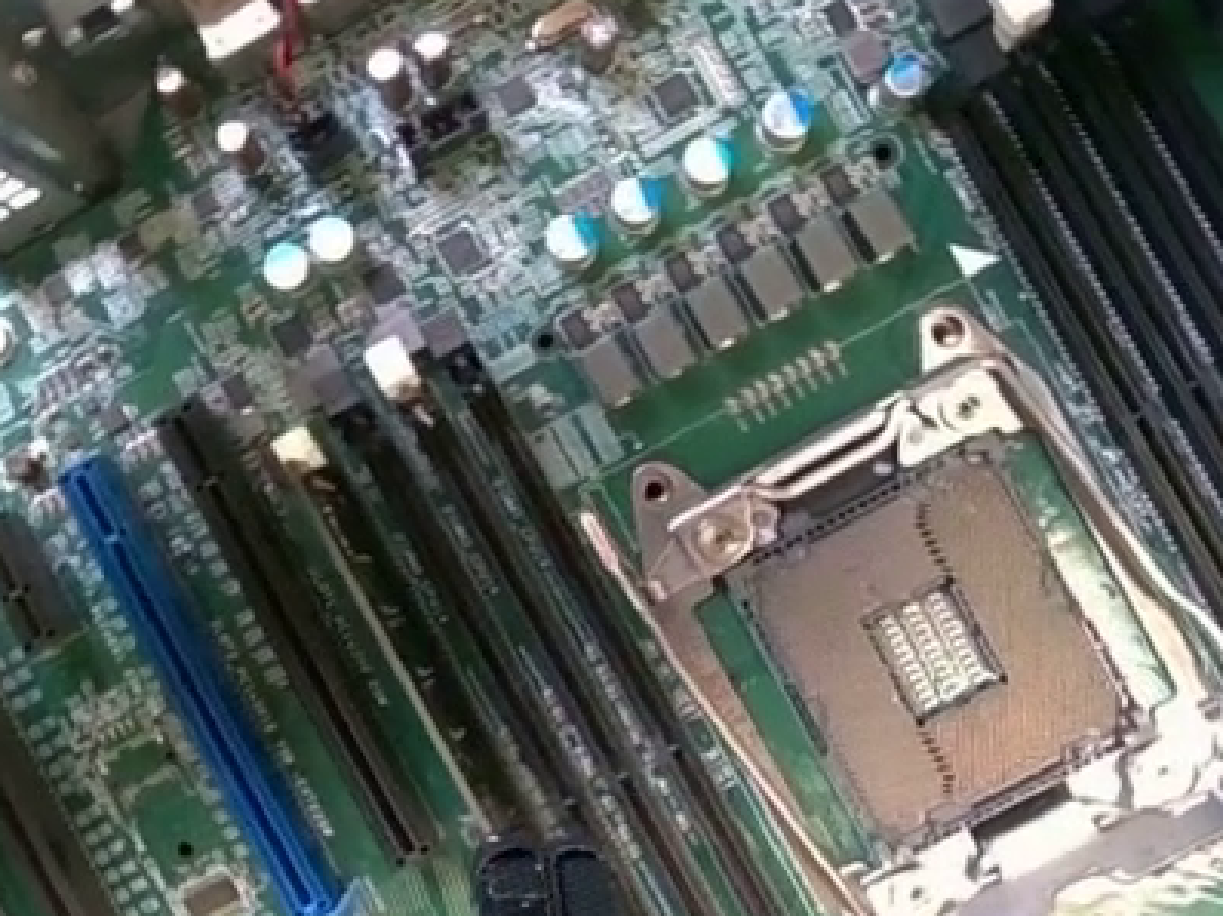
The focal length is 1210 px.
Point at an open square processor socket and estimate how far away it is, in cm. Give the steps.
Location: (944, 653)
Endpoints: (813, 440), (1095, 880)
Size in pixels = √((1095 - 813)² + (880 - 440)²) = 523 px
Real size ≈ 8.5 cm
Distance = focal length · real size / size in pixels = 1210 · 8.5 / 523 = 19.7 cm
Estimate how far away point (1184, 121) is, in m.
0.198
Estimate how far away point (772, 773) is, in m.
0.209
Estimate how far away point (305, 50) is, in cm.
21.5
